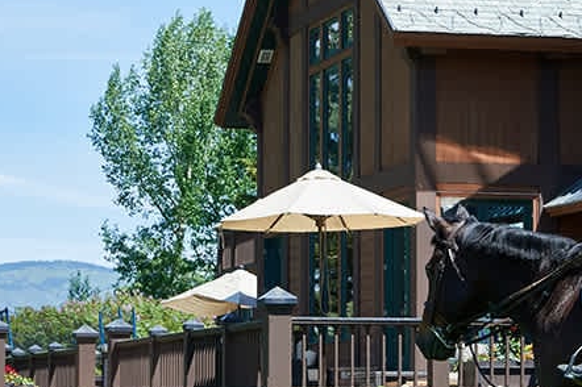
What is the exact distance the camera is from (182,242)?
64.6 meters

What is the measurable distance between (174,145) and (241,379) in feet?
140

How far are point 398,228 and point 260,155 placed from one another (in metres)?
9.75

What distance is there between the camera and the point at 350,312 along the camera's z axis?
95.3ft

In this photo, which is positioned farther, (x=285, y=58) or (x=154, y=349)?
(x=285, y=58)

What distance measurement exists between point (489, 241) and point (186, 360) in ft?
49.8

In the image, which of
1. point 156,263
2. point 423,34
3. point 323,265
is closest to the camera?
point 423,34

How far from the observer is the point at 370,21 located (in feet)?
94.1

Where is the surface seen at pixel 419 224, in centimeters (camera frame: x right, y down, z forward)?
(184, 44, 2504)

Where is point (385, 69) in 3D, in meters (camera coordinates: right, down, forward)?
(1.51, -2.00, 28.05)

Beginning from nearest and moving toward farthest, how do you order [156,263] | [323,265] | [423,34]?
1. [423,34]
2. [323,265]
3. [156,263]

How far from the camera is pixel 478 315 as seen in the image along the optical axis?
10.0m

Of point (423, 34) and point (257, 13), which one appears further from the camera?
point (257, 13)

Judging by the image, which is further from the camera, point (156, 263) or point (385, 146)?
point (156, 263)

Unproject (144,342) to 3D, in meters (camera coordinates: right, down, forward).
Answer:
(-2.30, 2.35, 27.58)

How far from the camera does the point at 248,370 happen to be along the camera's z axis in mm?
22282

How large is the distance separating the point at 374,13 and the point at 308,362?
6.47 m

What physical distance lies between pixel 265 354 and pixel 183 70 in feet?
148

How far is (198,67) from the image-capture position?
65.8 meters

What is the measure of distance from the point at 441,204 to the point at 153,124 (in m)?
40.8

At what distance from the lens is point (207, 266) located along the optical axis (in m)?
63.6

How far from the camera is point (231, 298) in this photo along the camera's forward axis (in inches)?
1036

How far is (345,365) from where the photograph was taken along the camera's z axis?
82.8 ft
